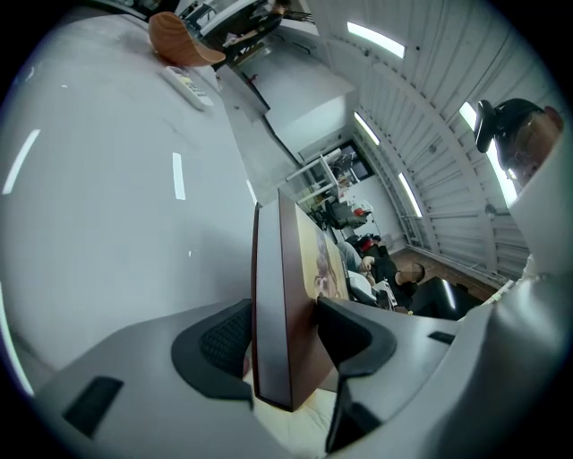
Q: Based on this photo, what's the distance between the spot at (363, 118) and the spot at (350, 155)?
Options: 2.2 ft | 5.4 ft | 8.4 ft | 3.5 ft
A: 8.4 ft
Q: From where this photo was taken, how far away is the spot at (369, 115)?
Options: 4.9 ft | 9.7 ft | 2.5 ft
A: 9.7 ft
Q: Which one is more distant from the lens: the spot at (389, 239) or the spot at (363, 118)?
Options: the spot at (363, 118) | the spot at (389, 239)
A: the spot at (389, 239)
Q: Looking at this photo, what's the depth of the spot at (252, 124)?
Options: 7.0 ft | 13.6 ft
A: 7.0 ft
Q: Relative to the camera, is the spot at (350, 155) nearer than the spot at (301, 144)?
Options: Yes | No
A: Yes
Q: What is the depth value of the spot at (333, 160)?
Options: 7.1 ft | 3.6 ft
A: 7.1 ft
